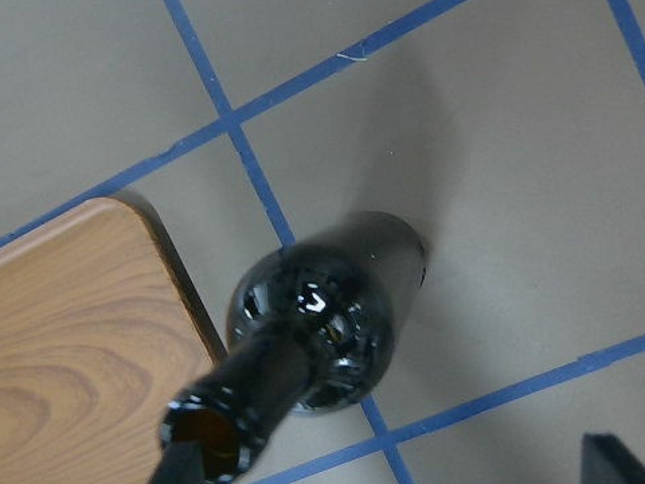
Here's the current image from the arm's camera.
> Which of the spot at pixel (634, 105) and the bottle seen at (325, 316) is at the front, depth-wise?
The nearer to the camera, of the spot at pixel (634, 105) and the bottle seen at (325, 316), is the bottle seen at (325, 316).
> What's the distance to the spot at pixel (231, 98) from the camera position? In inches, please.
Seen from the camera, the spot at pixel (231, 98) lies at a depth of 16.2 inches.
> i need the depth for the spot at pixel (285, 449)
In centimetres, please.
From where the picture was taken, the spot at pixel (285, 449) is about 45.1 centimetres away.
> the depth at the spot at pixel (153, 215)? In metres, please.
The estimated depth of the spot at pixel (153, 215) from the camera is 0.440 metres.
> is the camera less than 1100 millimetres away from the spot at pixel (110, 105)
yes
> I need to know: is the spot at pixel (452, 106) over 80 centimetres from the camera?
no
